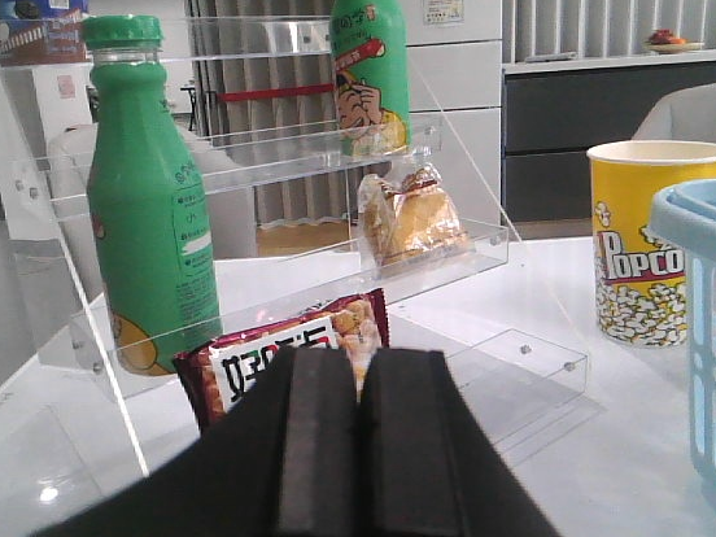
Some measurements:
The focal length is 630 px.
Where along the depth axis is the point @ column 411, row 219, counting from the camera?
Approximately 495 millimeters.

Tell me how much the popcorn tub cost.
I can't tell from the photo what the popcorn tub cost.

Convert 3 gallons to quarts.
Three gallons is 12 quarts.

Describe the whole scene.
A clear tiered rack stands on a white surface, holding green bottles and packaged snacks. A yellow popcorn tub and a light blue container are on the right, with cabinets and a dark counter in the background. The dark jaws of a gripper reach in from the bottom.

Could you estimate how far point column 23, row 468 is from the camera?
Approximately 477 millimeters.

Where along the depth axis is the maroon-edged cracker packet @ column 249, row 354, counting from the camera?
Approximately 362 millimeters.

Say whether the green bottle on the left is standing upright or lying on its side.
The green bottle on the left is standing upright.

